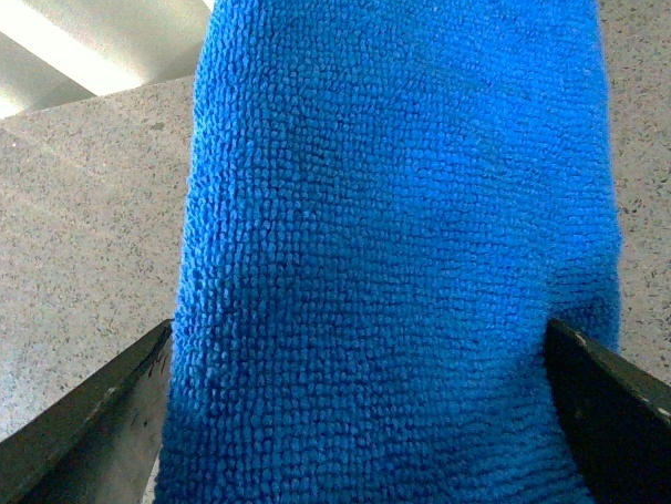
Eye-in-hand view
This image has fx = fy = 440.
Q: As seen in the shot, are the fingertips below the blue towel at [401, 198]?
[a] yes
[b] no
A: [a] yes
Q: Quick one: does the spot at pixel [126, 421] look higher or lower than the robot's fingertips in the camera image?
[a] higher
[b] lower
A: [b] lower
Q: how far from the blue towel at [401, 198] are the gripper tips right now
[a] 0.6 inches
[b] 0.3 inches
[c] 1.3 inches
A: [c] 1.3 inches
